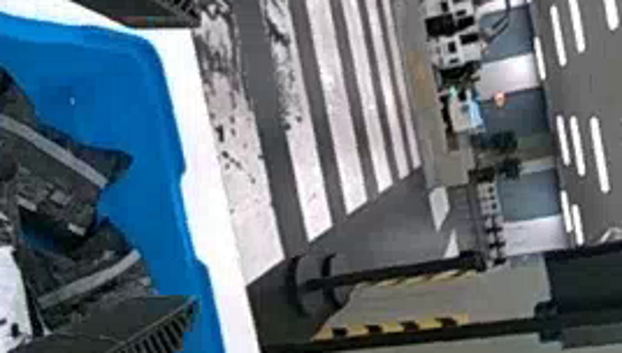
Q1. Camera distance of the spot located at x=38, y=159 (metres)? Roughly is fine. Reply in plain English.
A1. Maybe 0.4m.

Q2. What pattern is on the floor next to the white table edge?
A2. White and grey stripes

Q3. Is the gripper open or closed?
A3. The gripper is open, with its two dark ridged fingers well apart.

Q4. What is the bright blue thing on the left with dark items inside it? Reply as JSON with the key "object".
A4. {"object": "plastic bin"}

